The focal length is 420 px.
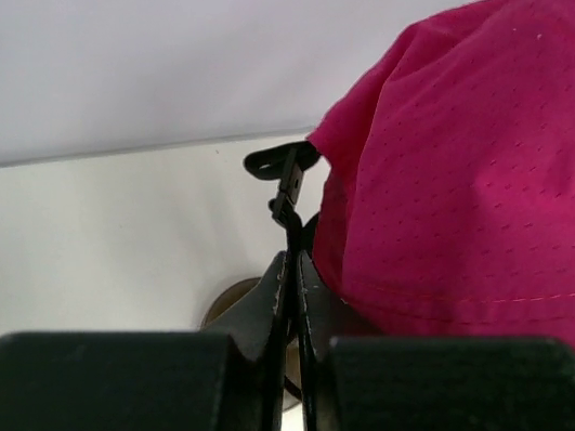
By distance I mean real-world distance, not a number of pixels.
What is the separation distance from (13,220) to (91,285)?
0.348ft

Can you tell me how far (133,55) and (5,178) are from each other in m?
0.20

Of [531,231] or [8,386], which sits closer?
[8,386]

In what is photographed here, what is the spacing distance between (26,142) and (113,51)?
0.16m

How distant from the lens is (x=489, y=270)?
109 mm

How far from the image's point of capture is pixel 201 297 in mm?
487

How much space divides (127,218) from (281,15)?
0.28m

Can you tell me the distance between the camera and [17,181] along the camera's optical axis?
0.46 m

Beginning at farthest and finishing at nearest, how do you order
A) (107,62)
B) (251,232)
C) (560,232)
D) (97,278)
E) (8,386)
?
1. (251,232)
2. (97,278)
3. (107,62)
4. (560,232)
5. (8,386)

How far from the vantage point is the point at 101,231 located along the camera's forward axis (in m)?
0.47

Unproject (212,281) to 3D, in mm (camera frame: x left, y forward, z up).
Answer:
(91, 501, -77)

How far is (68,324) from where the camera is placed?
423 mm

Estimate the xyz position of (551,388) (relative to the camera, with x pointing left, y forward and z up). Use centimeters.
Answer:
(-2.0, 3.2, -1.3)

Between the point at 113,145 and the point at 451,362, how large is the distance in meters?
0.55

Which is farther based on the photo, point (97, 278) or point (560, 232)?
point (97, 278)

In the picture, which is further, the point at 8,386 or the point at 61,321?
the point at 61,321

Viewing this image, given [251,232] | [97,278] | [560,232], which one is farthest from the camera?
[251,232]

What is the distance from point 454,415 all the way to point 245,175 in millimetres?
558

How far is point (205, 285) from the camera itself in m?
0.49

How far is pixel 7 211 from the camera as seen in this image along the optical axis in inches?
17.43

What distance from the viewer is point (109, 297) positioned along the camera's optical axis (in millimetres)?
449

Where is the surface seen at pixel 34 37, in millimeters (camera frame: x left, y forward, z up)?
(208, 340, 146)

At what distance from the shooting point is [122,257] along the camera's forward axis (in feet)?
1.55
